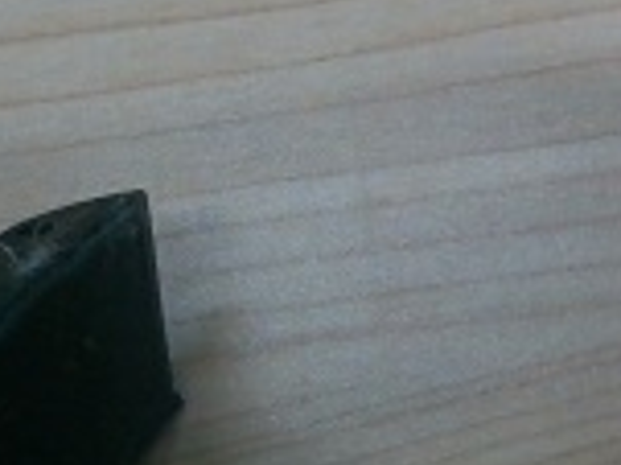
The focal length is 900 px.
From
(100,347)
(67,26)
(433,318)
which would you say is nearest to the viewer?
(100,347)

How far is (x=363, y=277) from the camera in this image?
103mm

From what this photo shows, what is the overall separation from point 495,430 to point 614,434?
0.041ft

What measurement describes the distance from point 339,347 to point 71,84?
5.0 centimetres

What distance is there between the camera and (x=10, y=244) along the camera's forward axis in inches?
3.13

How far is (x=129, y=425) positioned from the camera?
83mm

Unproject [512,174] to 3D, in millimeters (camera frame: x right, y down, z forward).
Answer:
(24, -7, 104)

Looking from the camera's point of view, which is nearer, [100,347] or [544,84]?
[100,347]

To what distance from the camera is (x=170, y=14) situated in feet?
0.404

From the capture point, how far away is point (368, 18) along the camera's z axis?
117mm

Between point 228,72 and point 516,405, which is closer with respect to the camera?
point 516,405

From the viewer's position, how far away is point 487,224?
10.2 cm

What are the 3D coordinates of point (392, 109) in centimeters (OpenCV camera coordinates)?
(1.0, -1.5, 11.1)

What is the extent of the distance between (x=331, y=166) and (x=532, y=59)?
0.094ft

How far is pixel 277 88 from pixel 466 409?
1.85 inches

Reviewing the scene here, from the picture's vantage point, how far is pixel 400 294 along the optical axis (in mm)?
101

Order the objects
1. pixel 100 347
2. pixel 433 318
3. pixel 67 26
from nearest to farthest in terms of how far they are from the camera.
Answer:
pixel 100 347 < pixel 433 318 < pixel 67 26

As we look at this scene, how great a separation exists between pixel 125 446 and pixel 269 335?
0.080 ft

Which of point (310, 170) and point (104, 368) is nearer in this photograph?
point (104, 368)

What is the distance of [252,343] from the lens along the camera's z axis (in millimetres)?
103

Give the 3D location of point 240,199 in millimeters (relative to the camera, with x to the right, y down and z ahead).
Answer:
(-8, -4, 110)

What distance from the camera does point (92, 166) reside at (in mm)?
116
